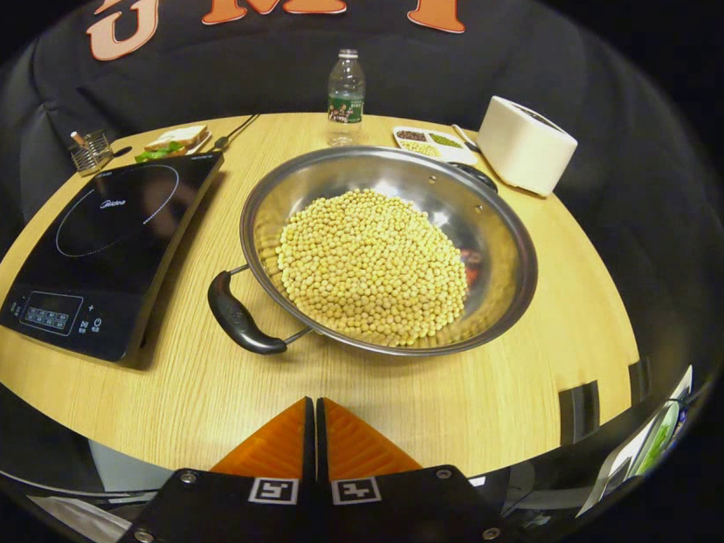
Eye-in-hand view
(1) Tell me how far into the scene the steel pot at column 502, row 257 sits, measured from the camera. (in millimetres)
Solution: 249
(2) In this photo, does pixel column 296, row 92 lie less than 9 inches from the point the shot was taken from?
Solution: No.
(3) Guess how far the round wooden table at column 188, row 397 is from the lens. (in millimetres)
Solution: 173
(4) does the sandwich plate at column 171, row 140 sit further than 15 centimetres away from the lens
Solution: Yes.
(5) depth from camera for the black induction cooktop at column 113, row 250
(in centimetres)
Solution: 19.7
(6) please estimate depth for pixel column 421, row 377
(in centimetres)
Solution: 21.8
